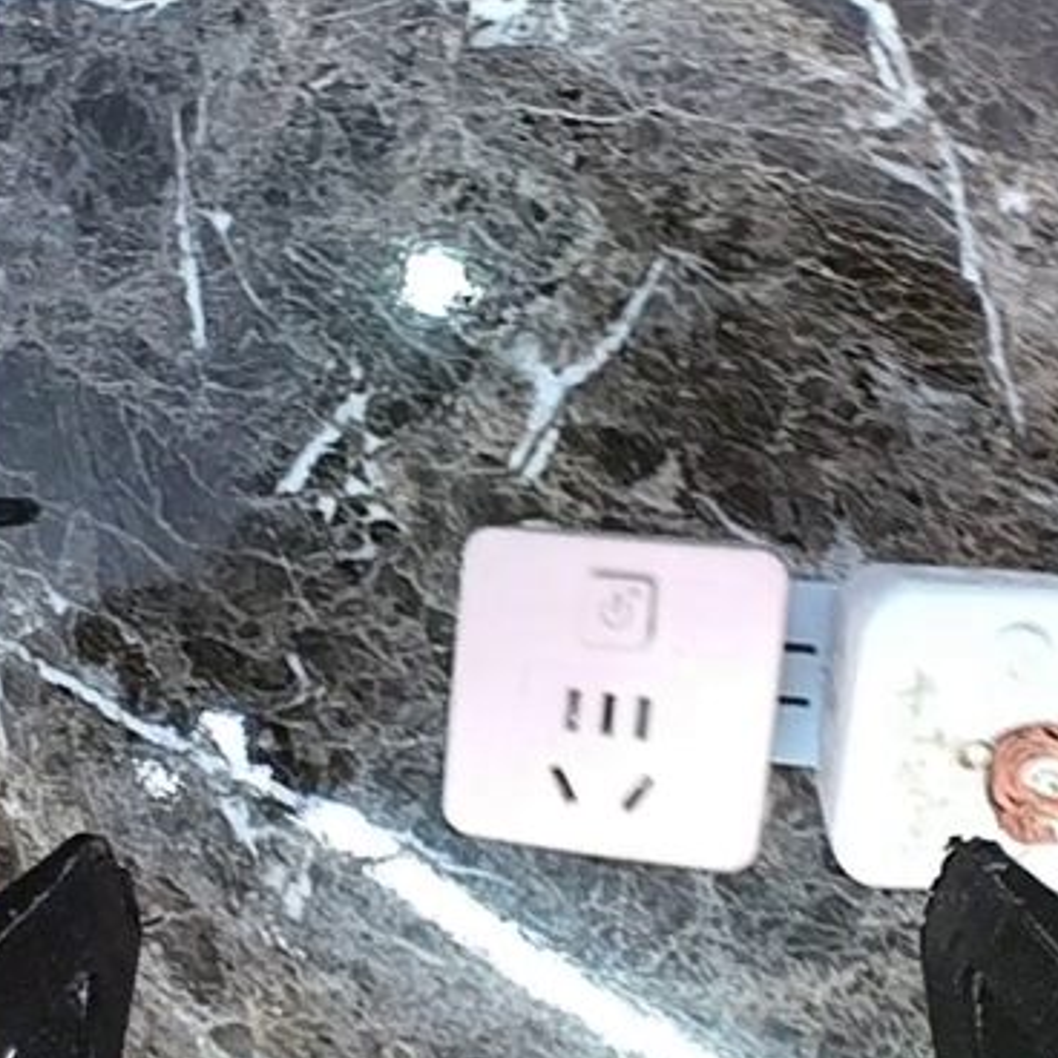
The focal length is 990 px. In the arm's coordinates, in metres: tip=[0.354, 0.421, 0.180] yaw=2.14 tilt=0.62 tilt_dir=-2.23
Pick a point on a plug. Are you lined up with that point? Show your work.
Plug: pixel (619, 656)
Going straight down, the gripper lands at: (637, 755)
Error right in the image ≈ -0.004 m
Error up in the image ≈ 0.018 m
Image right, in the arm's axes = (cos(yaw), sin(yaw)) = (cos(2.14), sin(2.14)) = (-0.539, 0.842)
Image up, in the arm's axes = (-sin(yaw), cos(yaw)) = (-0.842, -0.539)
Move = error right × image right + error up × image up = -0.004 × (-0.539, 0.842) + 0.018 × (-0.842, -0.539) = (-0.013, -0.013) m
Goal = tip + move = (0.354, 0.421) + (-0.013, -0.013) = (0.341, 0.408) m
Length of the move = √((-0.013)² + (-0.013)²) = 0.018 m
Lined up (within 0.02 m)? 0.018 < 0.02, so yes
